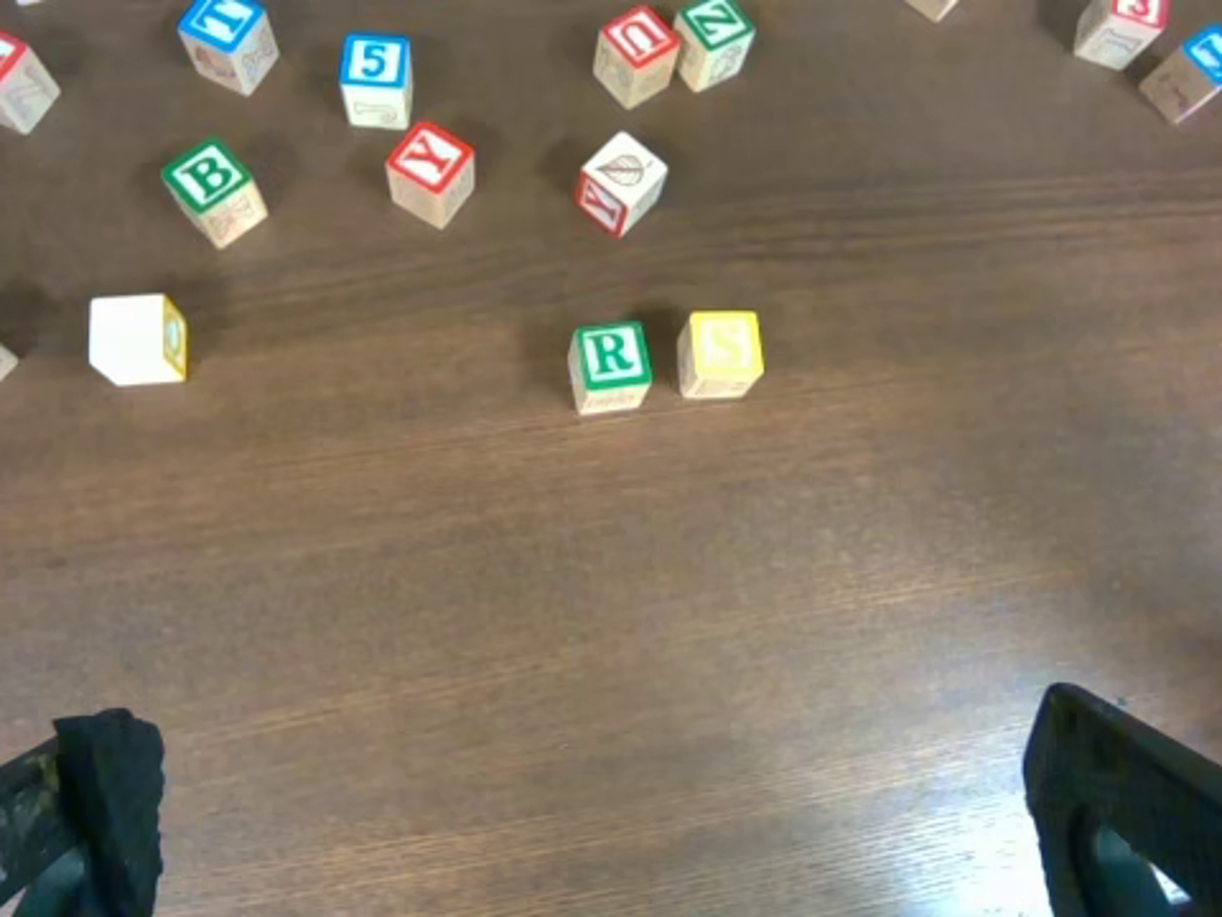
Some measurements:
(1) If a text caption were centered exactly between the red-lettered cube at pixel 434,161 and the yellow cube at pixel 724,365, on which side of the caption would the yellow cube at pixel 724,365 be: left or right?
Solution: Right.
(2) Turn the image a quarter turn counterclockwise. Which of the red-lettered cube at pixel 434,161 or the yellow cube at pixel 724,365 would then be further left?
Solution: The red-lettered cube.
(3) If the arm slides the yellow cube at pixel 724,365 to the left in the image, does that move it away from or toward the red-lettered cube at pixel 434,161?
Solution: Toward.
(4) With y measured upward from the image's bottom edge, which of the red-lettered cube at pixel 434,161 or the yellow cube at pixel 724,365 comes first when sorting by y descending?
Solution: The red-lettered cube.
